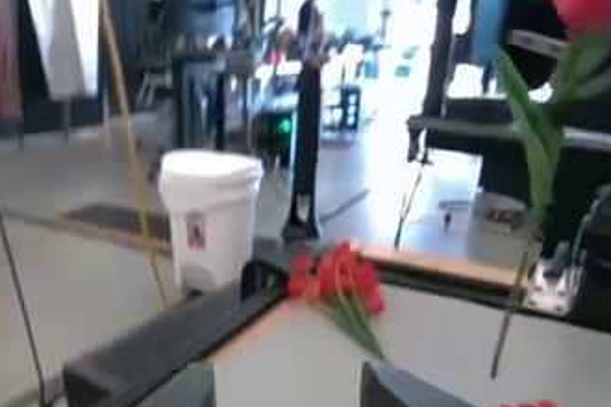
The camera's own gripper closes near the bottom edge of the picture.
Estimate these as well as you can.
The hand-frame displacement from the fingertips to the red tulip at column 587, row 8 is 14.6 cm to the right, 8.5 cm up and 19.8 cm forward.
